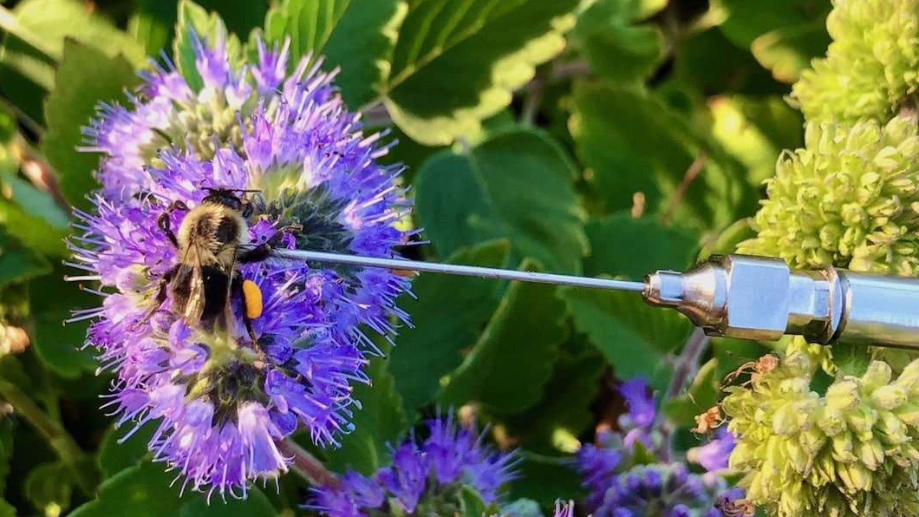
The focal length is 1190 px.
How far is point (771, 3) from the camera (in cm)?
19.8
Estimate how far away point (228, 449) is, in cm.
11.9
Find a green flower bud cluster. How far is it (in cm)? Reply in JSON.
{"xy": [896, 212], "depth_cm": 12.5}
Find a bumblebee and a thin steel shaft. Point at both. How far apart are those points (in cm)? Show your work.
Bumblebee: at (215, 263), depth: about 11.2 cm
Thin steel shaft: at (462, 271), depth: about 12.1 cm
Offset across the image: about 2.3 cm
Depth offset = 12.1 - 11.2 = 0.9 cm
Total distance = sqrt(offset across the image^2 + depth offset^2) = sqrt(2.3^2 + 0.9^2) = 2.5 cm
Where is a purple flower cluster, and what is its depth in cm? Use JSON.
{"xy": [298, 297], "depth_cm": 11.9}
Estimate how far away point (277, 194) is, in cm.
12.5
